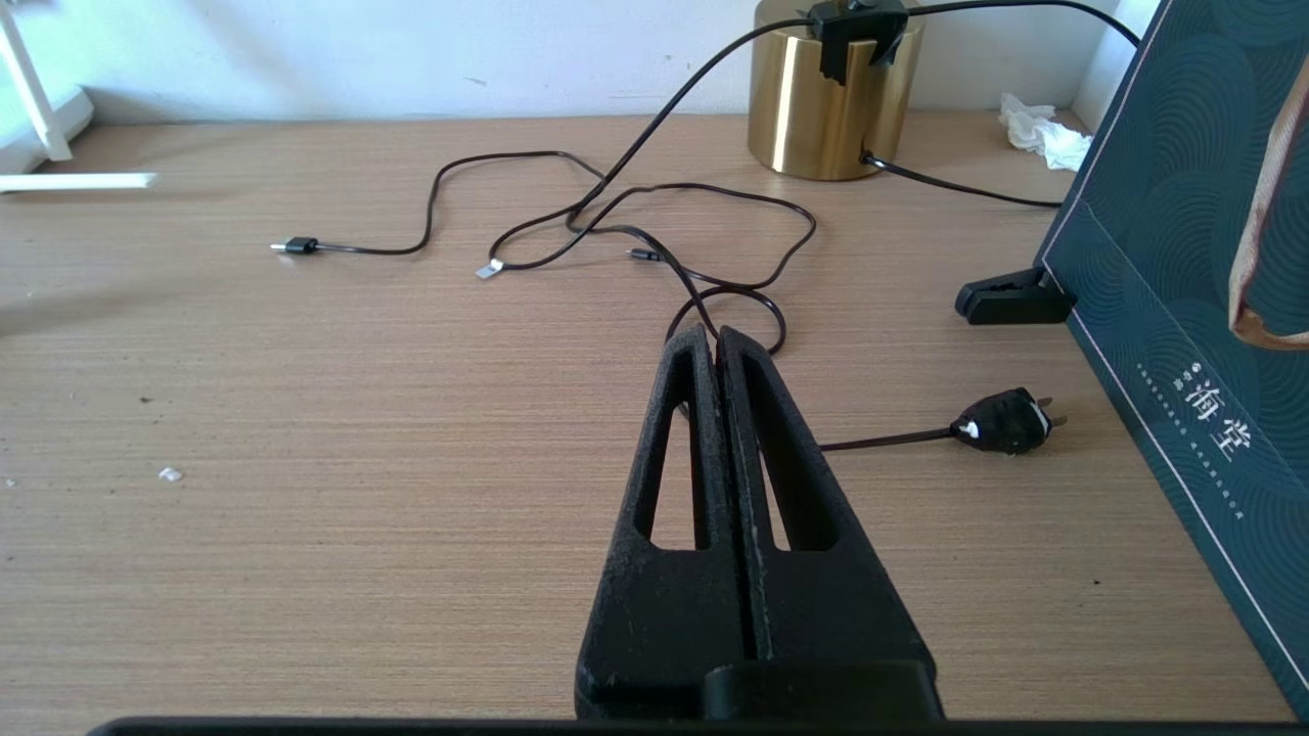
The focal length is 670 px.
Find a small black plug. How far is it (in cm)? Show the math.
Position in the image: (1002, 425)
Endpoints: (998, 393), (1019, 453)
Span in the image = √((1019 - 998)² + (453 - 393)²) = 64 px
Real span ≈ 3.2 cm
Distance = focal length · real span / span in the image = 670 · 3.2 / 64 = 33.5 cm
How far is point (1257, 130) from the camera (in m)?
0.272
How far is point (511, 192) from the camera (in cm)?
51.1
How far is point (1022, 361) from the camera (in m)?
0.385
